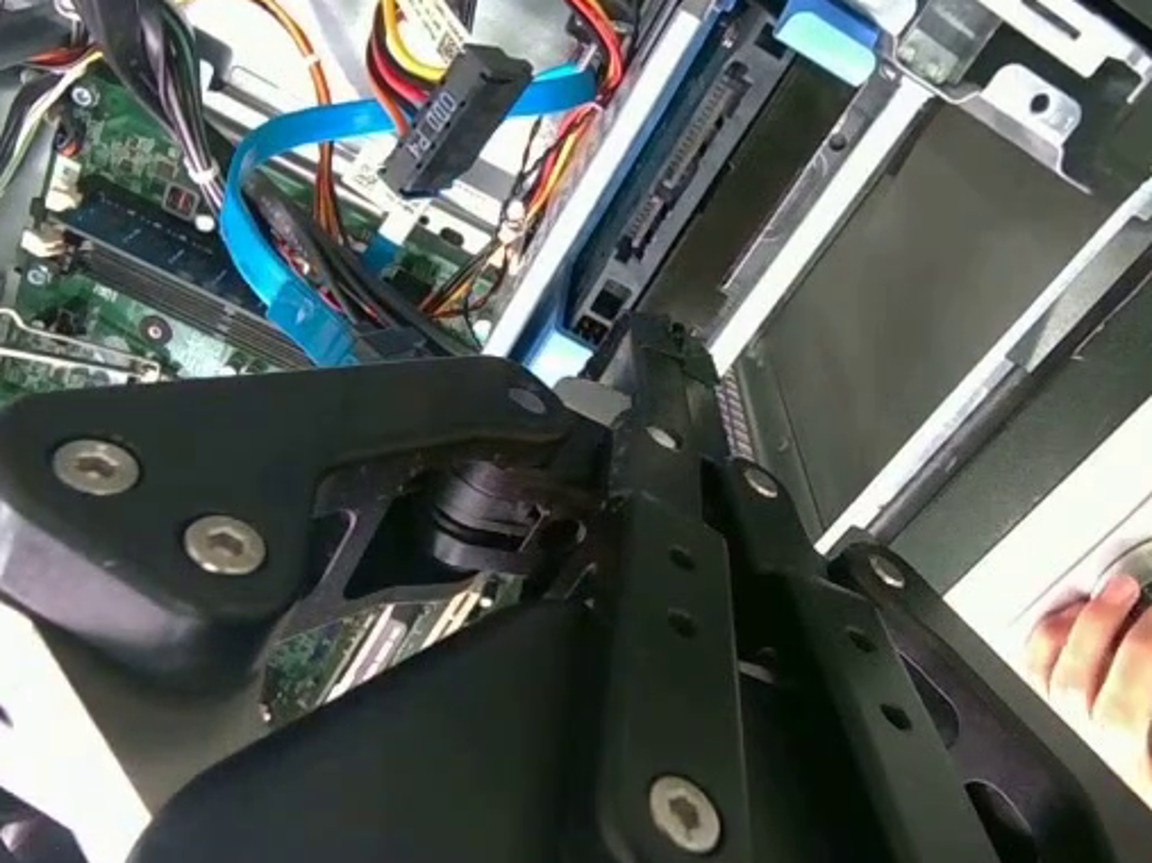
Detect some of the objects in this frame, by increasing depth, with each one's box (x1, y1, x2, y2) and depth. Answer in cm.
1. black power connector: [384, 43, 534, 198]; 12.3 cm
2. blue flat cable: [220, 66, 598, 368]; 14.8 cm

